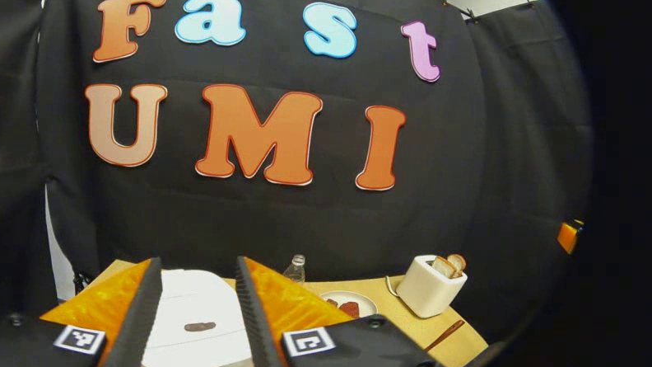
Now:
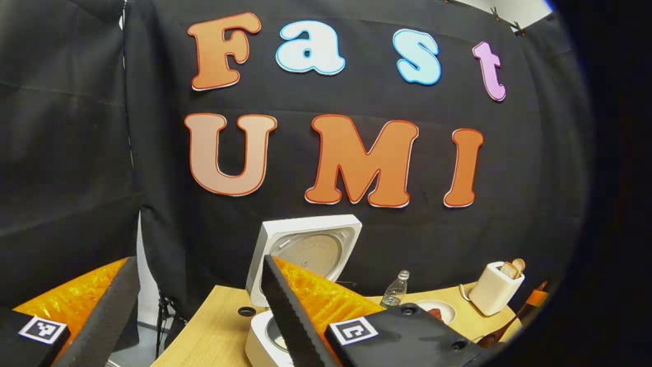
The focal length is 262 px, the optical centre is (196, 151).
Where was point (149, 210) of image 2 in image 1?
[55, 181]
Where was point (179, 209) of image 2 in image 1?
[84, 182]
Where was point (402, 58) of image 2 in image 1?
[310, 31]
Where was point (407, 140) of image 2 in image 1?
[308, 113]
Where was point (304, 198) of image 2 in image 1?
[195, 170]
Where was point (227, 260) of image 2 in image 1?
[130, 235]
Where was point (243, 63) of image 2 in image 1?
[142, 35]
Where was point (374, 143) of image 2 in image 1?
[270, 114]
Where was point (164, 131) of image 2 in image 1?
[71, 103]
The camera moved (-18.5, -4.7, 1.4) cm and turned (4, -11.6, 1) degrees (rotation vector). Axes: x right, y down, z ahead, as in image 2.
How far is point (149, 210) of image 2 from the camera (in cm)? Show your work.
In image 1: (55, 181)
Lens distortion: too large to triangulate
Depth ≈ 102.1 cm
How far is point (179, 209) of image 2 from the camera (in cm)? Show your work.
In image 1: (84, 182)
Lens distortion: too large to triangulate
Depth ≈ 102.0 cm
